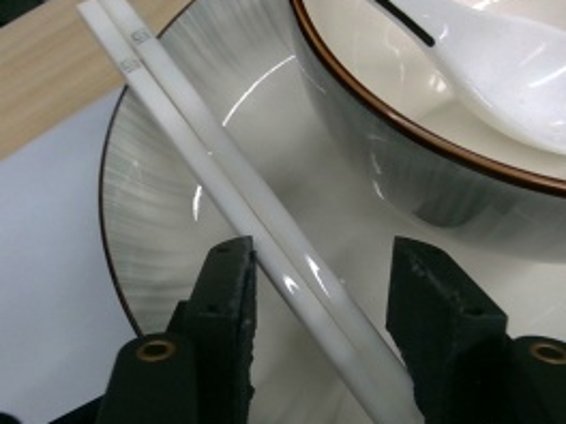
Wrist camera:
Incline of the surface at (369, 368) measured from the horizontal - 6°
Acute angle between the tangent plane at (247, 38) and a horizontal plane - 47°
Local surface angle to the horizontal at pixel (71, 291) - 0°
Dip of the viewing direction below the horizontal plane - 64°
